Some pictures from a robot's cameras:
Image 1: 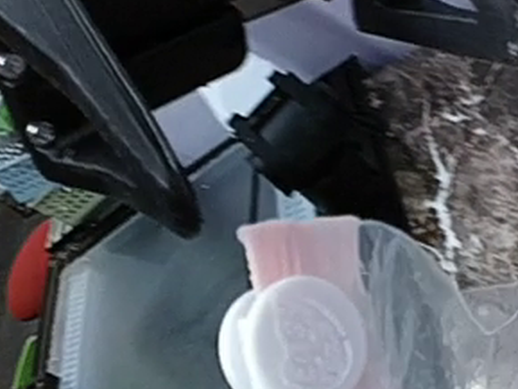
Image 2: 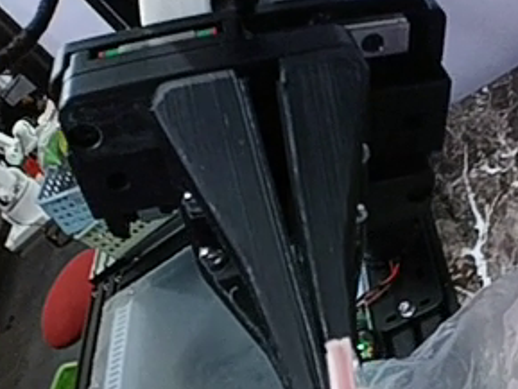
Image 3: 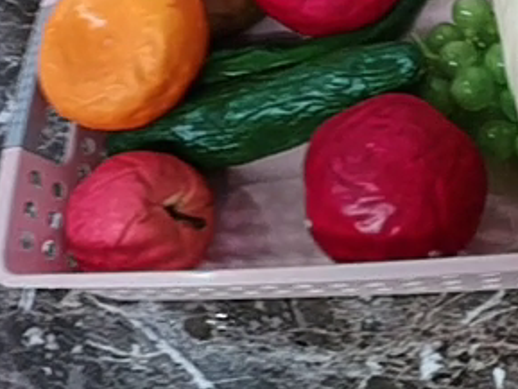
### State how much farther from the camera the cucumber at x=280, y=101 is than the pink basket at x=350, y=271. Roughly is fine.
About 3 inches further away.

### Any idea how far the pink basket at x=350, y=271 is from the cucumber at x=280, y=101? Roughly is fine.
I get 4 inches.

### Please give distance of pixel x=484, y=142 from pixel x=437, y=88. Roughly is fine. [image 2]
roughly 19 inches

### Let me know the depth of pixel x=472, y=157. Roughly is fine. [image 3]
Maybe 9 inches.

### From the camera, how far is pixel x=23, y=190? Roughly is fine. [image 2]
Looks like 49 inches.

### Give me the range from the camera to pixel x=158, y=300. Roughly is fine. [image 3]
It's 12 inches away.

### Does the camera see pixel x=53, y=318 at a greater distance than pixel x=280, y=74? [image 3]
Yes

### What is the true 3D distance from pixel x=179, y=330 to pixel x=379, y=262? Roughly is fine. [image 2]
It's about 12 inches.

